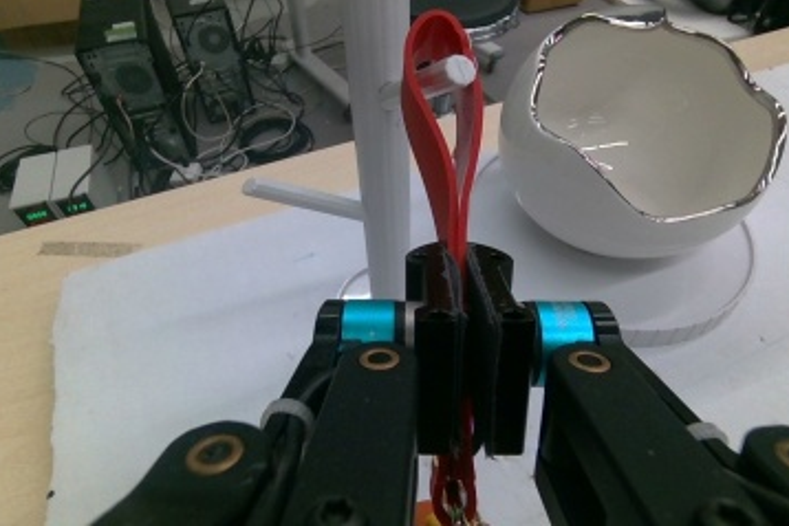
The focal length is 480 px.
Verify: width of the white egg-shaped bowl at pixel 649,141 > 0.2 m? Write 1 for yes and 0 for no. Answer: 0
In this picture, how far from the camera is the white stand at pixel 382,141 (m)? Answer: 0.161 m.
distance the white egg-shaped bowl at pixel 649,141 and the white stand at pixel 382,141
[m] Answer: 0.201 m.
